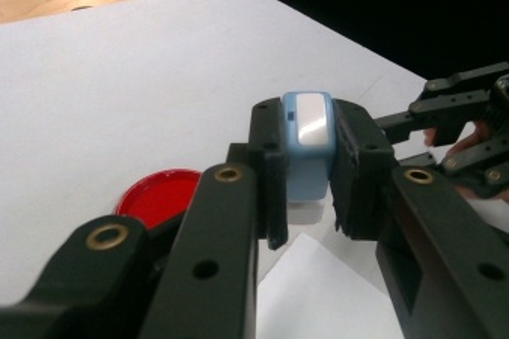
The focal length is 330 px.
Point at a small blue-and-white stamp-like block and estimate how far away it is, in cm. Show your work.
Position in the image: (307, 110)
Edges: (307, 93), (313, 199)
Size in the image = √((313 - 307)² + (199 - 93)²) = 106 px
Physical size ≈ 3.6 cm
Depth = focal length · physical size / size in the image = 330 · 3.6 / 106 = 11.2 cm
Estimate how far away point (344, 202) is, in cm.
9.3
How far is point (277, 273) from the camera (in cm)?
20.7
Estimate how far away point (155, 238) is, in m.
0.073
